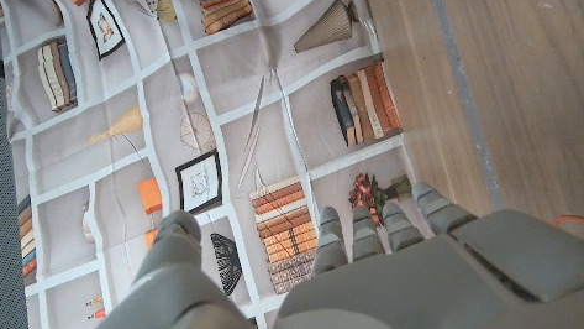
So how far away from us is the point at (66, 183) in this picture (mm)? 661 millimetres
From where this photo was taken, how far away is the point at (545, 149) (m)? 0.15 metres
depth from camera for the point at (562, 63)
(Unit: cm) 12 centimetres
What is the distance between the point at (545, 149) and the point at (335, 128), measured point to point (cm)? 39 centimetres
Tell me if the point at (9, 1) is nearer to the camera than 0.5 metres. no
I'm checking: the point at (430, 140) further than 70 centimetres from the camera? no
